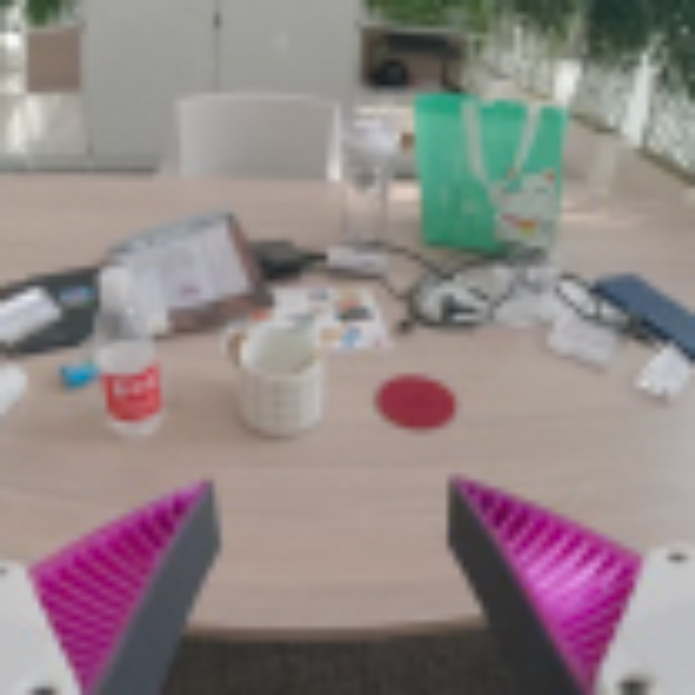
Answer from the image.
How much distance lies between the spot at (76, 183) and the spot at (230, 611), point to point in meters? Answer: 1.02 metres
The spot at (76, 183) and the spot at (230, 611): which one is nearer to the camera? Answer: the spot at (230, 611)
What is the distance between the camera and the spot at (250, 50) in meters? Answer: 2.78 metres
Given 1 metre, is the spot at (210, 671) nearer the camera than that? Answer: no
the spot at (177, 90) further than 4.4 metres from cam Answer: no
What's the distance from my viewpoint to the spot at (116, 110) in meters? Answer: 2.85 metres
